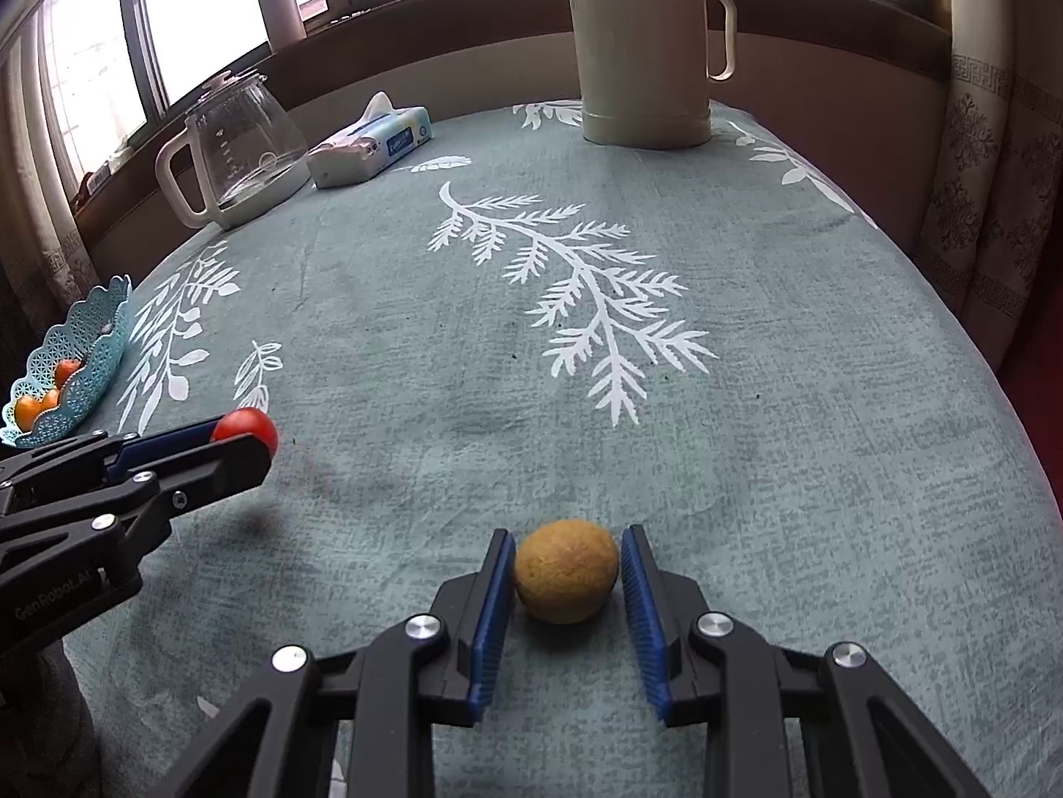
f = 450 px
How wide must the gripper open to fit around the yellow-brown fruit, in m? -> 0.026 m
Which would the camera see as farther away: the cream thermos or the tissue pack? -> The tissue pack
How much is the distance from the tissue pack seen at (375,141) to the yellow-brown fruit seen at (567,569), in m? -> 0.468 m
